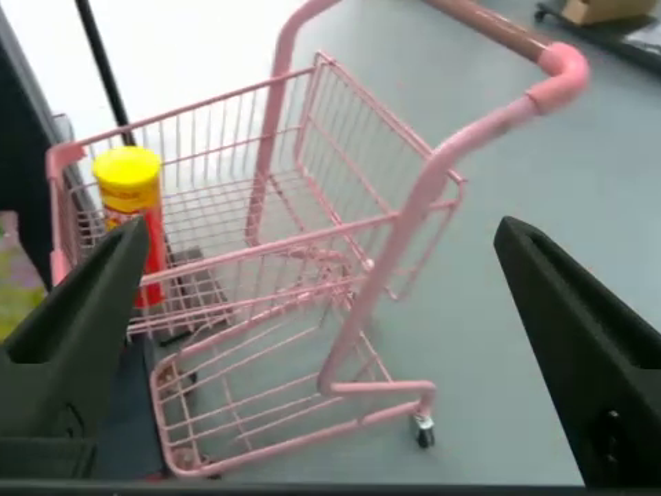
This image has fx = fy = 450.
Checking: how far is point (462, 245) from my camera right now?
Options: 8.4 feet | 5.4 feet | 3.5 feet
-> 5.4 feet
What is the distance between the camera and point (599, 119)?
Options: 23.5 feet | 7.5 feet | 13.2 feet
-> 7.5 feet
Estimate the extra distance from the camera to point (474, 87) compared with point (28, 294).
Options: 9.9 feet | 6.5 feet
-> 6.5 feet
For point (519, 356) and point (426, 98), which is farther from the camera?
Options: point (519, 356) | point (426, 98)
-> point (426, 98)
Can you measure point (28, 294) to point (462, 245)?
Options: 4.5 feet | 2.4 feet | 1.2 feet
-> 4.5 feet
What distance separates point (426, 98) from point (474, 87)?
Options: 1.0 feet | 1.8 feet | 0.6 feet
-> 1.0 feet
Please tell me the depth of point (591, 113) as seen from the camera.
Options: 11.0 feet | 7.5 feet
-> 7.5 feet
